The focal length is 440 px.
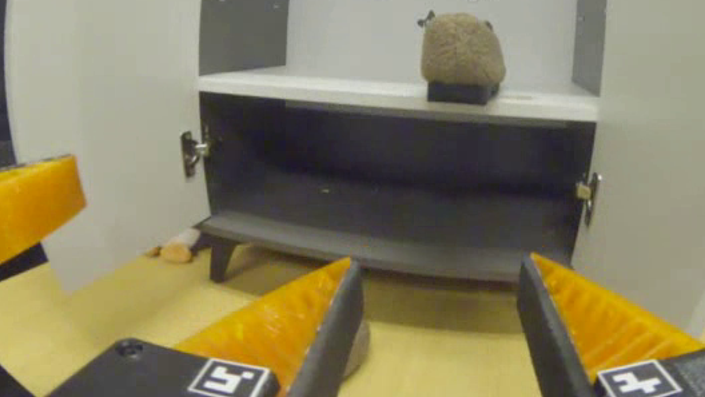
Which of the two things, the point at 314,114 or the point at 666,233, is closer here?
the point at 666,233

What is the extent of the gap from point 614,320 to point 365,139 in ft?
2.178

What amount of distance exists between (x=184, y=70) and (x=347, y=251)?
0.306 meters

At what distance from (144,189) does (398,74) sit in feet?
1.466

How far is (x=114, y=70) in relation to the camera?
1.213ft

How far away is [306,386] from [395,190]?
23.18 inches

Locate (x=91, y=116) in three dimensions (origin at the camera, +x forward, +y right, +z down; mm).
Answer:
(361, -263, -69)

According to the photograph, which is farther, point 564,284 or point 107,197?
point 107,197

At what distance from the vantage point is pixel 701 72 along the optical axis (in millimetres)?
160

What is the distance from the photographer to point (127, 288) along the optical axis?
0.577 meters

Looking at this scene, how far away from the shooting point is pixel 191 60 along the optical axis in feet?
1.563

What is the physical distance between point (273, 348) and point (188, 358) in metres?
0.025

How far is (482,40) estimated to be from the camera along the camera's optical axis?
0.313 metres

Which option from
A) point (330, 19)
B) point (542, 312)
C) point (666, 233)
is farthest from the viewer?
point (330, 19)

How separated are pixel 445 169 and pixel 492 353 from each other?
371mm

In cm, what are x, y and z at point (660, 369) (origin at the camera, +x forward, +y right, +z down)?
(6.8, 6.0, 4.8)

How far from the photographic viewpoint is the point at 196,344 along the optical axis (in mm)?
106

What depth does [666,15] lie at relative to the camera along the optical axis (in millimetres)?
191

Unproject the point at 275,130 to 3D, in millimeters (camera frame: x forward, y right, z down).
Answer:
(735, -136, -129)

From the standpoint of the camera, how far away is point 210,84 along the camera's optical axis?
0.486 metres

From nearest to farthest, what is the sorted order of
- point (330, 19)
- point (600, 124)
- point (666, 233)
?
point (666, 233), point (600, 124), point (330, 19)

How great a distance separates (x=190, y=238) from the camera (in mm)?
672

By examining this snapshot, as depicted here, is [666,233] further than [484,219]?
No
